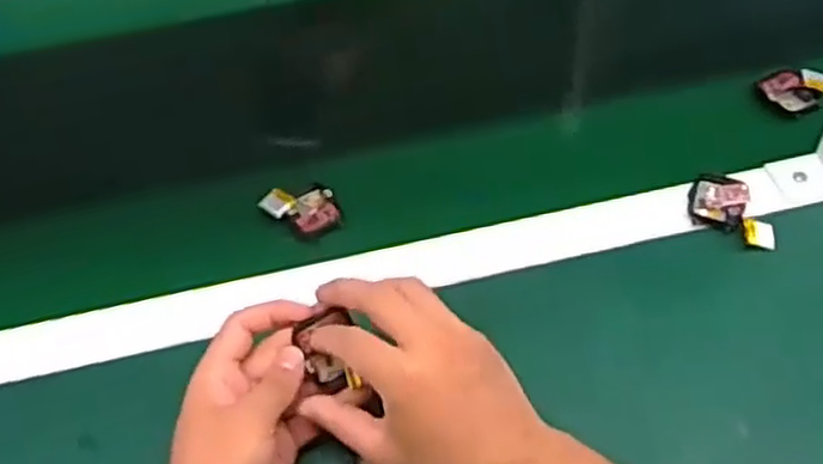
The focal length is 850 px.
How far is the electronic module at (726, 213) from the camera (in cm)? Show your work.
Edge pixels: (687, 196), (775, 237)
Real size: about 6.8 cm
Size in the image = sqrt((775 - 687)^2 + (237 - 196)^2) = 97 px
Depth = focal length * real size / size in the image = 850 * 6.8 / 97 = 59.6 cm
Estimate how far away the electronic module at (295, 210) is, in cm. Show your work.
Edge pixels: (258, 207), (335, 199)
Real size: about 5.7 cm
Size in the image = sqrt((335 - 258)^2 + (207 - 199)^2) = 77 px
Depth = focal length * real size / size in the image = 850 * 5.7 / 77 = 62.9 cm
